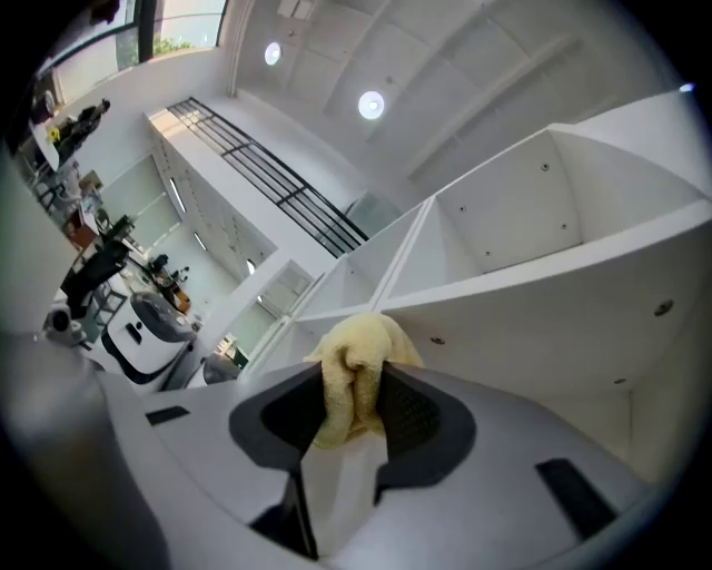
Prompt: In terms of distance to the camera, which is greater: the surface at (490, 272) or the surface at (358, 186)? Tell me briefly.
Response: The surface at (358, 186) is deeper.

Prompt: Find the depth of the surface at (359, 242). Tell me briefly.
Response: 304 centimetres from the camera.

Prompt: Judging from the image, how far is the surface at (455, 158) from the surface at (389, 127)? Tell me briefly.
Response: It's about 126 centimetres.

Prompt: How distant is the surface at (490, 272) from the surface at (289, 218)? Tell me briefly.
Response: They're about 242 centimetres apart.

